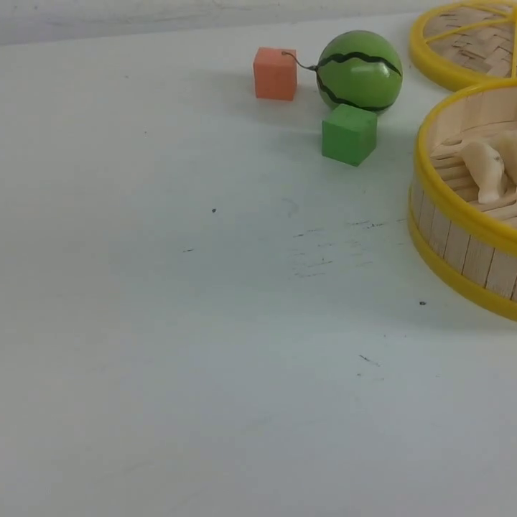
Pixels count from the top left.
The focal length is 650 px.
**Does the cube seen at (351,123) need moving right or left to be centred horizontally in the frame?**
left

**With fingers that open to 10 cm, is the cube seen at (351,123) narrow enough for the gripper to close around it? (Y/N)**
Y

